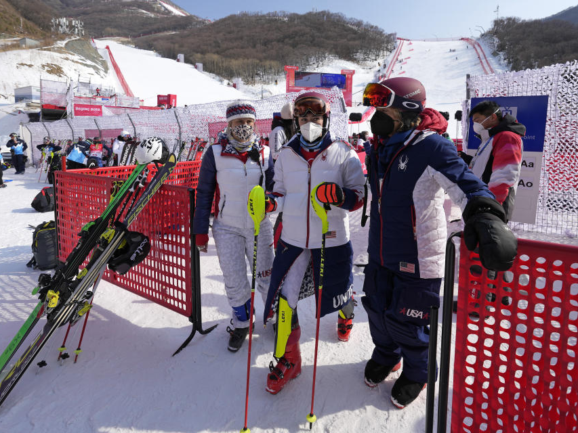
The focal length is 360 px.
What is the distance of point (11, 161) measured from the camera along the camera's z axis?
18.6 meters

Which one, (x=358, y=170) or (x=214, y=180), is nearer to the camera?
(x=358, y=170)

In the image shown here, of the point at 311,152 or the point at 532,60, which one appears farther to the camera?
the point at 532,60

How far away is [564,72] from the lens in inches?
233

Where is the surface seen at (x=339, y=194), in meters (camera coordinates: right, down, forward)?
(0.30, -0.13, 2.08)

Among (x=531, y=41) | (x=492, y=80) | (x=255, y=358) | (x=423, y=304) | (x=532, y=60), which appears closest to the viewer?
(x=423, y=304)

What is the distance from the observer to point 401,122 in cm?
205

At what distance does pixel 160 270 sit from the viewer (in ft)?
10.6

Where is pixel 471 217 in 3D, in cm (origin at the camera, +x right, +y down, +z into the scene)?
(76, 0, 146)

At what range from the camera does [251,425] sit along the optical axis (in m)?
2.10

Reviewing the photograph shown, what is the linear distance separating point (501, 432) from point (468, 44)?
216 feet

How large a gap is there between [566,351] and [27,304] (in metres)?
4.41

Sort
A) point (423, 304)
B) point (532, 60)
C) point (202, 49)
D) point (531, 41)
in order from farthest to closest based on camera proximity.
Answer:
point (202, 49) → point (531, 41) → point (532, 60) → point (423, 304)

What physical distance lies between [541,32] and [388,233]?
6699 centimetres

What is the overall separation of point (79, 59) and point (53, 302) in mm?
51962

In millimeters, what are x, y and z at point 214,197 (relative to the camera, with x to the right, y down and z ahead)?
(-610, -154, 2967)

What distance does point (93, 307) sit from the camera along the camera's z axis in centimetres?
365

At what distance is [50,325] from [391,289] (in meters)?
2.30

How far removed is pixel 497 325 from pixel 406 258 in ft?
2.09

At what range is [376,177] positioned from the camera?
220 centimetres

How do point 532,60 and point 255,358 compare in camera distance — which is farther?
point 532,60

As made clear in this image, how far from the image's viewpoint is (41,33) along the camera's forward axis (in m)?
61.8

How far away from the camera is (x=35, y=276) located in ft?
14.5
